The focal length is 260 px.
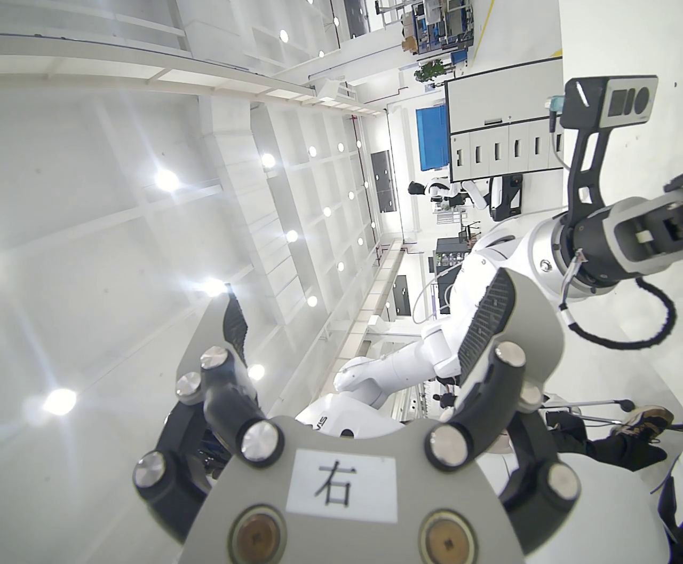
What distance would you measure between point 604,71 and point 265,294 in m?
4.213

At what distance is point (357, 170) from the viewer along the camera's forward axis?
639.7 centimetres

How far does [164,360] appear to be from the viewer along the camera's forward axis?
3.021 metres

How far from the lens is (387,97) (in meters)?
5.581

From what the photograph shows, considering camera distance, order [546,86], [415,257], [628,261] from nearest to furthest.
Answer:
[628,261] < [546,86] < [415,257]

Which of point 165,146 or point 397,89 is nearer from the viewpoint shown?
point 165,146

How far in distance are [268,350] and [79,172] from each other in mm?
3282

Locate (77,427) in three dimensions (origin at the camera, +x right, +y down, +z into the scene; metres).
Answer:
(-2.649, 1.528, 2.261)

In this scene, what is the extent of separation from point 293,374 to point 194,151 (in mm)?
3827

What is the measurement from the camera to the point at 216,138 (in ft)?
10.975

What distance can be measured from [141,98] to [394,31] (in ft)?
13.785

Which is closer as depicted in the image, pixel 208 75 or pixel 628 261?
pixel 628 261

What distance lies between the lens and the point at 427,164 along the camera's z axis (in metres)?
1.966

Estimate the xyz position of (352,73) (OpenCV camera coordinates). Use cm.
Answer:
(16.6, -379.2, 476.2)

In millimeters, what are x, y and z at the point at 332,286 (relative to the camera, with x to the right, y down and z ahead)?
(-251, 317, 5648)

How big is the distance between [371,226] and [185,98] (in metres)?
4.635

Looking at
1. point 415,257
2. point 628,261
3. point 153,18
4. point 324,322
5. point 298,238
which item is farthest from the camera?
point 415,257

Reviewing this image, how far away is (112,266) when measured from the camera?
8.696 feet

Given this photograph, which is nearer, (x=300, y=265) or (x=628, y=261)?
(x=628, y=261)

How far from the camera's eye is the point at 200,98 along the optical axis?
131.17 inches

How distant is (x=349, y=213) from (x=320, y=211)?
1097 mm

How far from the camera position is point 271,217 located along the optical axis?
4.137 meters

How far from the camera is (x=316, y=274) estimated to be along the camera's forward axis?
5109 millimetres
